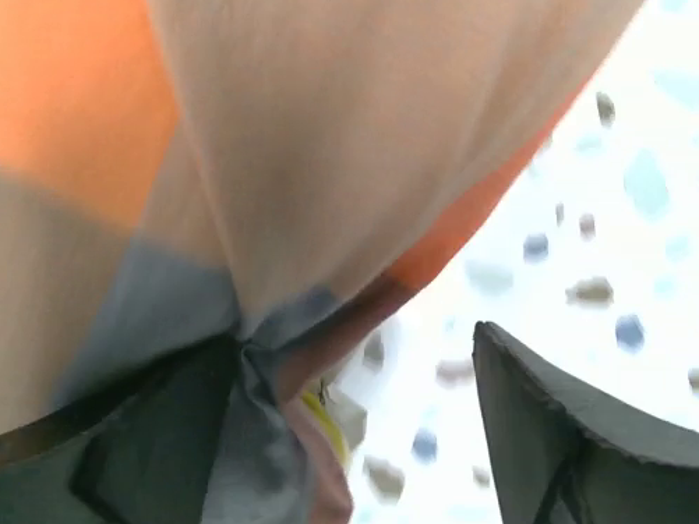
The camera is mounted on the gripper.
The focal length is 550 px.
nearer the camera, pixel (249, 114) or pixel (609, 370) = Pixel (249, 114).
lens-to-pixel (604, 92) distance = 186 mm.
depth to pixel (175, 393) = 107 mm.
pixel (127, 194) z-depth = 124 mm.
